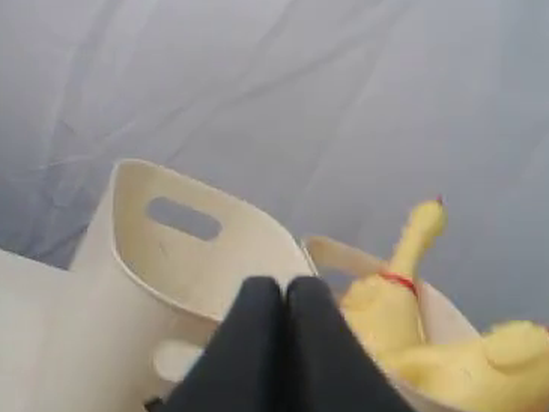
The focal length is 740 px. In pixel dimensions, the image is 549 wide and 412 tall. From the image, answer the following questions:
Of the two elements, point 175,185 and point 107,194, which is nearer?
point 107,194

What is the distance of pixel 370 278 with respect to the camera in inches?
27.74

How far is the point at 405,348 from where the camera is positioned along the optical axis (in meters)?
0.642

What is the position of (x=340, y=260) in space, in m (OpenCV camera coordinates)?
(0.066, 0.054, 0.744)

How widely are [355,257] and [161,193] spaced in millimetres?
205

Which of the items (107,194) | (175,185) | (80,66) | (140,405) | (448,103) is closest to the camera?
(140,405)

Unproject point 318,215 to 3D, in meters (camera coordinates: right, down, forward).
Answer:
(0.054, 0.012, 0.918)

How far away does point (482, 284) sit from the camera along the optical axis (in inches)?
38.74

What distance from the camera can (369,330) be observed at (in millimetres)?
648

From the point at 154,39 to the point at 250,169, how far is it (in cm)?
18.9

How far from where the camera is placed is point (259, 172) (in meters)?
0.877

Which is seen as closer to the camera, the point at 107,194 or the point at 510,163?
the point at 107,194

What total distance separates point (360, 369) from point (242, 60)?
746 mm

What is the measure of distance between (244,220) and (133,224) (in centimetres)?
10.3

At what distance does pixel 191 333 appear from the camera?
0.472 metres

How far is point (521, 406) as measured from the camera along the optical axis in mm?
559

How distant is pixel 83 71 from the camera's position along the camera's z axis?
801mm

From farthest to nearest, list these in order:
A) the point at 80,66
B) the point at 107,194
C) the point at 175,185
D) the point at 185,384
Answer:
the point at 80,66, the point at 175,185, the point at 107,194, the point at 185,384

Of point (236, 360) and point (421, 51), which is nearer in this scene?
point (236, 360)

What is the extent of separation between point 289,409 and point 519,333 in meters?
0.513

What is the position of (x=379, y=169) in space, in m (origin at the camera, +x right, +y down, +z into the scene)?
(0.128, -0.045, 0.899)

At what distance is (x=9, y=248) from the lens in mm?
885

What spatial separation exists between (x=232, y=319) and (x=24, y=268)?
64.1cm
